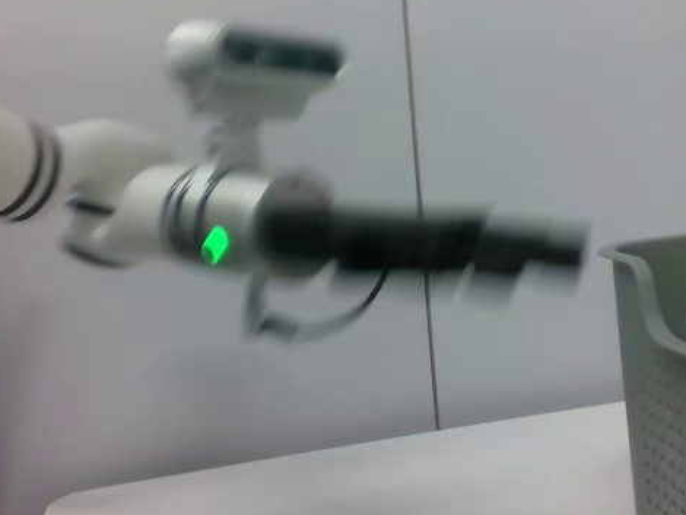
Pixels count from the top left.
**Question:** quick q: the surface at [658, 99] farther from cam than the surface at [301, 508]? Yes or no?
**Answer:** Yes.

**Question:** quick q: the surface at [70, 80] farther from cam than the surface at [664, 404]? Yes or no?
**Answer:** Yes.

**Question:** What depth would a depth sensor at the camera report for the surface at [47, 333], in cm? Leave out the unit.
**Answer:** 77.2

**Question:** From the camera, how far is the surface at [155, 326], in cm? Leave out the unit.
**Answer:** 79.0

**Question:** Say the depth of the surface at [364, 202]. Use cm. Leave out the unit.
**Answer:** 81.2

